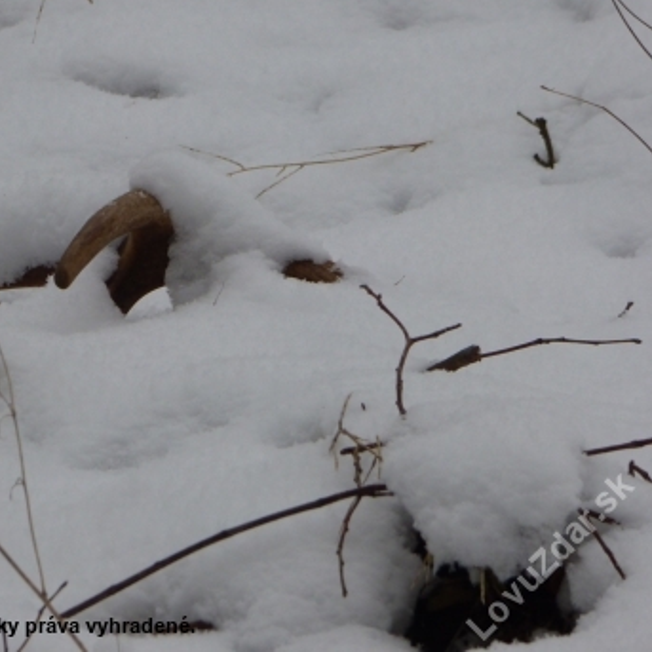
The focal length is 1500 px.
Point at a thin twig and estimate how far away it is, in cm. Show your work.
Position in the image: (223, 536)
Edge pixels: (63, 613), (383, 483)
Apparent size = sqrt((383 - 63)**2 + (613 - 483)**2) = 345 px
Real size ~ 35.1 cm
Depth = focal length * real size / apparent size = 1500 * 35.1 / 345 = 152.6 cm
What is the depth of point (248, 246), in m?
1.982
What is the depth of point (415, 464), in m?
1.540
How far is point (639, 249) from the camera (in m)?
2.137
